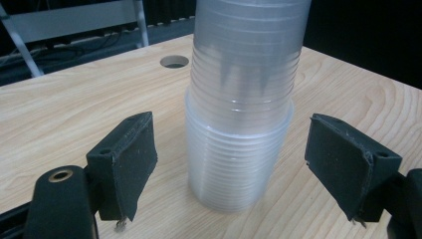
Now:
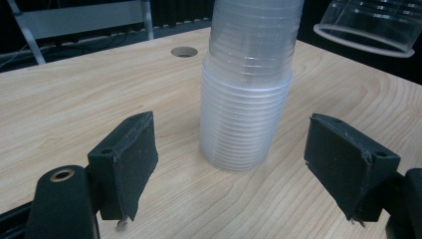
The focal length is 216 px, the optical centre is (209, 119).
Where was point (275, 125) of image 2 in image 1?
[272, 164]
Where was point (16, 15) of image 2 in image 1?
[3, 19]
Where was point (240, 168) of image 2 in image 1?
[234, 209]
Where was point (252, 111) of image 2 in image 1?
[245, 156]
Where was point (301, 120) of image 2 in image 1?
[301, 142]
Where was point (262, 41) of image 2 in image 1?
[254, 81]
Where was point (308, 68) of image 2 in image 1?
[307, 76]
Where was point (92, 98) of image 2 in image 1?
[71, 122]
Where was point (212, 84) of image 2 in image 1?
[196, 125]
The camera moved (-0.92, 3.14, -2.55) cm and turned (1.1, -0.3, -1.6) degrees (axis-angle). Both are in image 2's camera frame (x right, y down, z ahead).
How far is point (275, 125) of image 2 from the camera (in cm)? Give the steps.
Same point in image 1: (272, 164)
Lens distortion: small
Without the rotation = (272, 164) rotated by (-1.1, 0.3, 1.6) degrees = (272, 170)
Shift in y = 170 - 125 = 45 px
Pixels from centre = 170 - 119 = 51 px
Depth = (focal length · move down - pixels from centre · move ahead) / shift = (216 · 3.14 - 51 · (-2.55)) / 45 = (678.24 - (-130.05)) / 45 = 808.29 / 45 = 18.0 cm
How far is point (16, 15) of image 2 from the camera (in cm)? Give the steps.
Same point in image 1: (3, 19)
Lens distortion: small
Without the rotation = (3, 19) rotated by (-1.1, 0.3, 1.6) degrees = (10, 19)
Shift in x = 10 - 16 = -6 px, too small to triangulate
Depth by eye ≈ 116.6 cm
